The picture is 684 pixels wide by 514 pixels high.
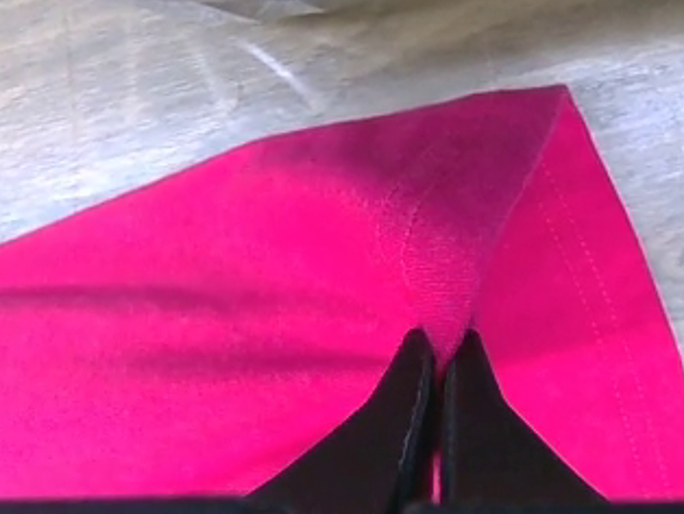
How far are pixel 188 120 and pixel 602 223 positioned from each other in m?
0.122

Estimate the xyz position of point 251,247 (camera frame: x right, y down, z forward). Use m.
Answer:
(-0.025, -0.003, 0.251)

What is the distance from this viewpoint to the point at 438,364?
0.419 feet

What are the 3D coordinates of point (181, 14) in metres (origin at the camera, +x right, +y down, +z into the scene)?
(-0.045, -0.070, 0.255)

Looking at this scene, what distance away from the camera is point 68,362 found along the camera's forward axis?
0.265 meters

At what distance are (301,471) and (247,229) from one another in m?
0.165

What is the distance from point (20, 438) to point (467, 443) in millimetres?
211

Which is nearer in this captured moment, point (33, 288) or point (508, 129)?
point (508, 129)

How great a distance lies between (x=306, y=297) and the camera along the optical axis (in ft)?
0.809

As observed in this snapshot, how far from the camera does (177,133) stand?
0.259 m

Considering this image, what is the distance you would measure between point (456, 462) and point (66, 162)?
0.207 m

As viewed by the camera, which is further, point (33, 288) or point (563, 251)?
point (33, 288)

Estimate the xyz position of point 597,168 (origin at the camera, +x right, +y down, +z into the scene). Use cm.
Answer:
(7.2, -2.5, 23.4)

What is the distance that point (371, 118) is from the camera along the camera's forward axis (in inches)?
9.67

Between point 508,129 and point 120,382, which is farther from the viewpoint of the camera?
point 120,382

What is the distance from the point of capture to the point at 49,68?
10.43 inches

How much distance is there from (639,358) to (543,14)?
101 millimetres

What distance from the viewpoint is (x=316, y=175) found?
9.51 inches

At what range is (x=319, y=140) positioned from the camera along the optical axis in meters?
0.247

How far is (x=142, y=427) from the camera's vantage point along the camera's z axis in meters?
0.262

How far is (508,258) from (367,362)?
4.9 cm
